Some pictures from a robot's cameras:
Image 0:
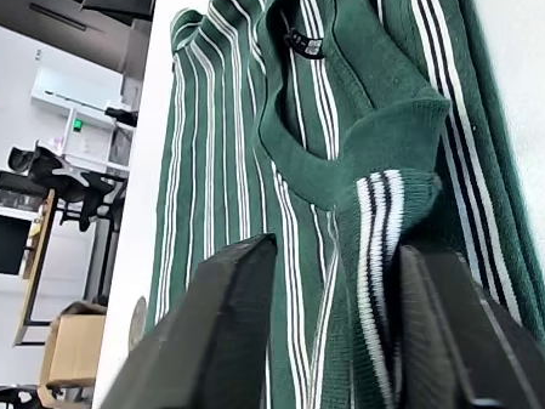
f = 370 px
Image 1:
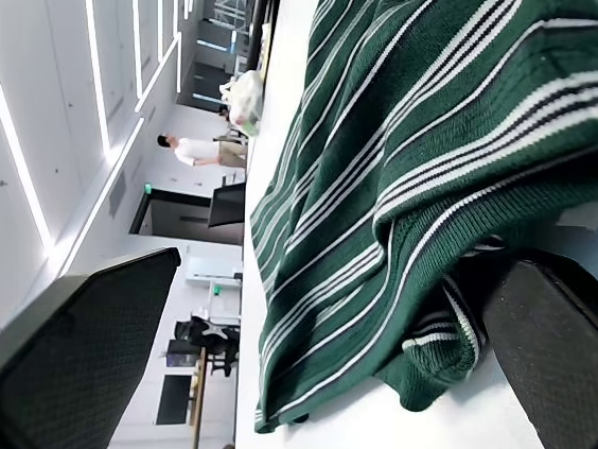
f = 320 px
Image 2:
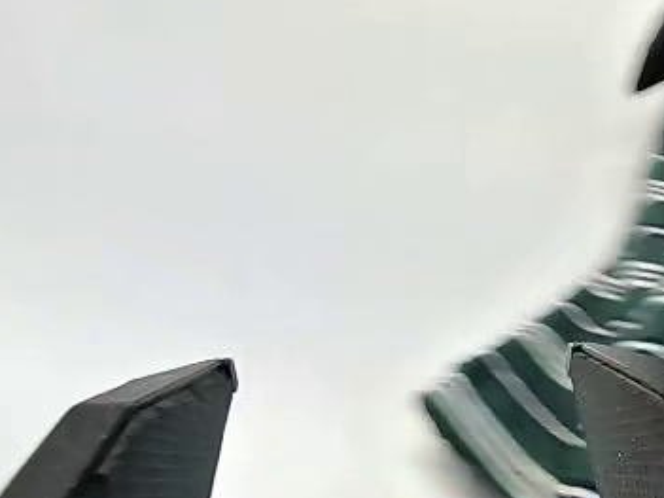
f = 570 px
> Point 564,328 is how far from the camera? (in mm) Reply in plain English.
The z-distance from the camera to point 564,328 is 196 millimetres.
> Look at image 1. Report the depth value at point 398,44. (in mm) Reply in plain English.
The depth of point 398,44 is 114 millimetres.
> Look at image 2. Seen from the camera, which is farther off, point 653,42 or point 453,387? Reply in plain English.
When point 653,42 and point 453,387 are compared by camera distance, the farther is point 653,42.
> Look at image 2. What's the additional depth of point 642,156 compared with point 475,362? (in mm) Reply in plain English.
Relative to the camera, point 642,156 is deeper than point 475,362 by 97 millimetres.
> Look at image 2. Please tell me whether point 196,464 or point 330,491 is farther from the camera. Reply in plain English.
When point 196,464 and point 330,491 are compared by camera distance, the farther is point 330,491.
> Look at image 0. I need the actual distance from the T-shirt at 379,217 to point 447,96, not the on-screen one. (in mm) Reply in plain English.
The segment joining the T-shirt at 379,217 and point 447,96 has a length of 59 millimetres.
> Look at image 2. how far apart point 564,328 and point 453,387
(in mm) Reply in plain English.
The straight-line distance between point 564,328 and point 453,387 is 51 millimetres.
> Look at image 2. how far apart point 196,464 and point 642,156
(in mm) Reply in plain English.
The Euclidean distance from point 196,464 to point 642,156 measures 270 millimetres.
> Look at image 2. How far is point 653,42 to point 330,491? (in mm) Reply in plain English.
Taking depth into account, point 653,42 and point 330,491 are 253 millimetres apart.
